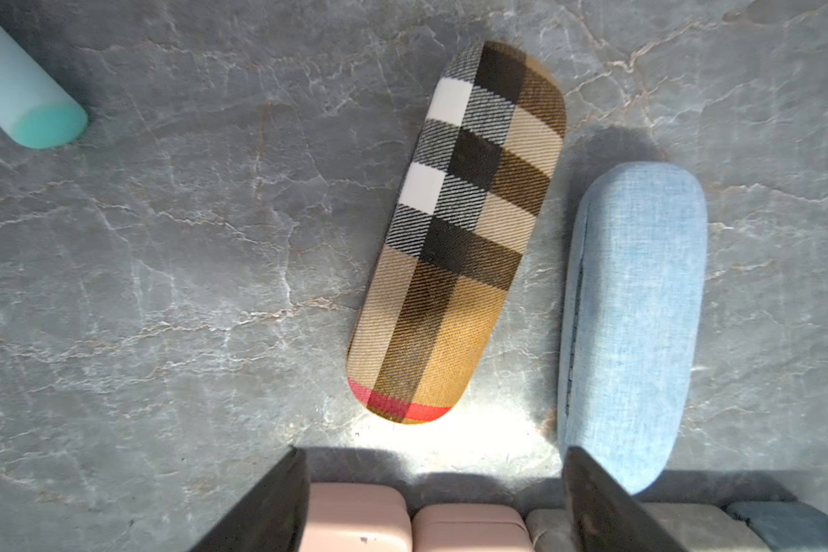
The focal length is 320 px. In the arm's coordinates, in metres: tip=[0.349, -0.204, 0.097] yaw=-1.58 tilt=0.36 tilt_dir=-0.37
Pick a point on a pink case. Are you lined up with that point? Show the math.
Pink case: pixel (358, 526)
Going straight down, the gripper lands at: (413, 390)
Gap right in the picture: about -0.026 m
Gap up in the picture: about -0.066 m
Picture right, in the arm's axes = (cos(yaw), sin(yaw)) = (cos(-1.58), sin(-1.58)) = (-0.009, -1.000)
Picture up, in the arm's axes = (-sin(yaw), cos(yaw)) = (1.000, -0.009)
Move = gap right * picture right + gap up * picture up = -0.026 * (-0.009, -1.000) + (-0.066) * (1.000, -0.009) = (-0.066, 0.027) m
Target = tip + move = (0.349, -0.204) + (-0.066, 0.027) = (0.283, -0.177) m
Distance to move = sqrt((-0.066)^2 + 0.027^2) = 0.071 m
Lined up (within 0.02 m)? 0.071 >= 0.02, so no
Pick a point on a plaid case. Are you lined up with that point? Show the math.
Plaid case: pixel (493, 133)
Going straight down, the gripper lands at: (413, 390)
Gap right in the picture: about 0.032 m
Gap up in the picture: about 0.100 m
Picture right, in the arm's axes = (cos(yaw), sin(yaw)) = (cos(-1.58), sin(-1.58)) = (-0.009, -1.000)
Picture up, in the arm's axes = (-sin(yaw), cos(yaw)) = (1.000, -0.009)
Move = gap right * picture right + gap up * picture up = 0.032 * (-0.009, -1.000) + 0.100 * (1.000, -0.009) = (0.100, -0.033) m
Target = tip + move = (0.349, -0.204) + (0.100, -0.033) = (0.449, -0.237) m
Distance to move = sqrt(0.100^2 + (-0.033)^2) = 0.105 m
Lined up (within 0.02 m)? 0.105 >= 0.02, so no
